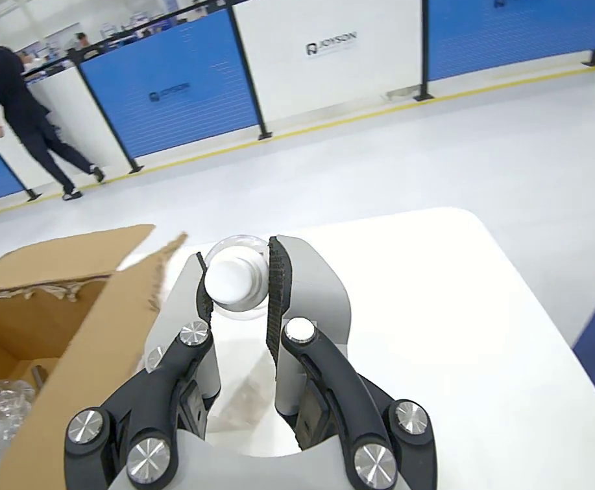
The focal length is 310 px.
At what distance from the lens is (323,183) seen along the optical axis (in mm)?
1999

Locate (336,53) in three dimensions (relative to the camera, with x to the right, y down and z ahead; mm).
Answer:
(281, -1523, 2514)

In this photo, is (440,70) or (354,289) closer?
(354,289)

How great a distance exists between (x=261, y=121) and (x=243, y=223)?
1325mm

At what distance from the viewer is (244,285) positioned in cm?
10.8

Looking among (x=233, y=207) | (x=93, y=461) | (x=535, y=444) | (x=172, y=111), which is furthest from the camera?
(x=172, y=111)

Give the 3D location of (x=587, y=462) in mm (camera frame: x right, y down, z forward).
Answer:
(250, 186, 257)

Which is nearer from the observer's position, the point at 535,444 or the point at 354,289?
the point at 535,444

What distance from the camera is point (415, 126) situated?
236.5 centimetres

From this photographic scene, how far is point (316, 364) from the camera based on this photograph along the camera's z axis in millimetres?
78

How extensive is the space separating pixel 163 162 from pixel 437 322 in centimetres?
310.6

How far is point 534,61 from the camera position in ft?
8.562

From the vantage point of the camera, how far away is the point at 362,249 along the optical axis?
1.702 feet

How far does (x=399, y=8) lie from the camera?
7.725ft

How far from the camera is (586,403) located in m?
0.292

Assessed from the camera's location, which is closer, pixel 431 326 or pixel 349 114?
pixel 431 326

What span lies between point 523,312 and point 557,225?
1259mm

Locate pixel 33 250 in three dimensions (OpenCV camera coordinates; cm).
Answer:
(-39.9, 0.9, 42.7)

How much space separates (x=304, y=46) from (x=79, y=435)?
2.893 metres

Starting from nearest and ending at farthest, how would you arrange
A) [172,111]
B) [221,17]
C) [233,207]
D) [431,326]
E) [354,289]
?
[431,326] < [354,289] < [233,207] < [221,17] < [172,111]

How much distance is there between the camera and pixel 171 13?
2336 mm

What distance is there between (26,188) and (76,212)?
1.142 m

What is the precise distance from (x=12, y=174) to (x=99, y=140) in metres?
1.188
